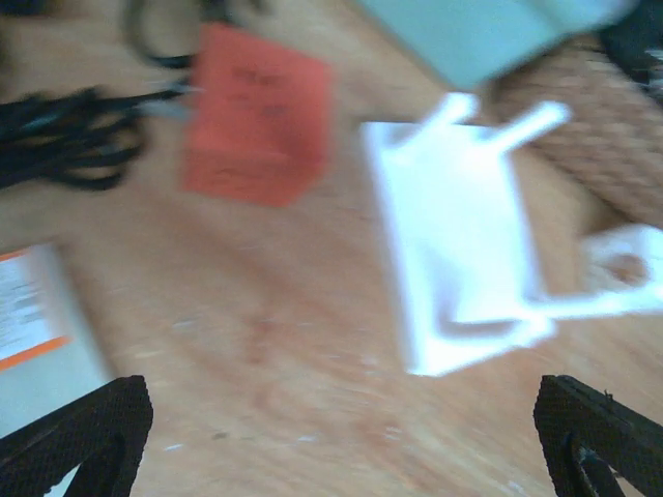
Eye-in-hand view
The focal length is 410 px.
From this vantage point, how far off is the spot at (156,177)? [cm] -> around 20.5 cm
Give me the range from the camera to the spot at (435,315). [cm] -> around 24.6 cm
Work out which of the spot at (67,217) and the spot at (416,364) is closer to the camera. -> the spot at (67,217)
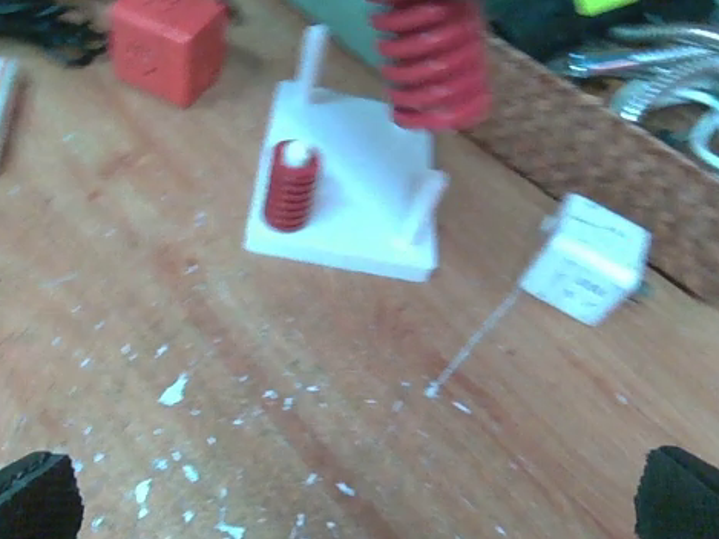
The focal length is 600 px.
From this vantage point, how far off is the spot at (669,354)? [cm] -> around 40.6 cm
Give me the range from the camera to the spot at (597,386). [cm] -> around 37.4 cm
Work out which of the spot at (141,68) and the spot at (6,368) is closer to the camera. -> the spot at (6,368)
